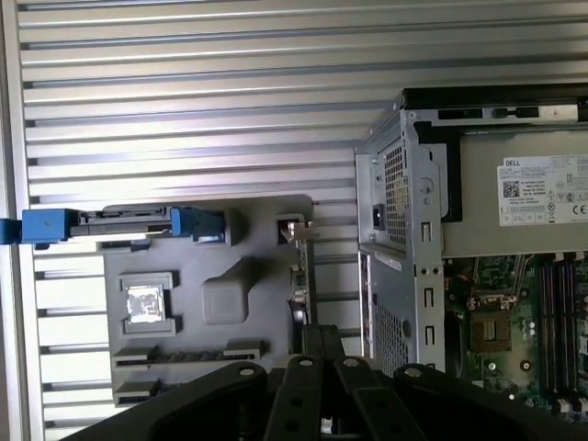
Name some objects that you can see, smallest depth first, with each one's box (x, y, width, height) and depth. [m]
1. silver CPU chip: [127, 285, 38, 38], 0.361 m
2. green circuit board card: [445, 255, 143, 156], 0.364 m

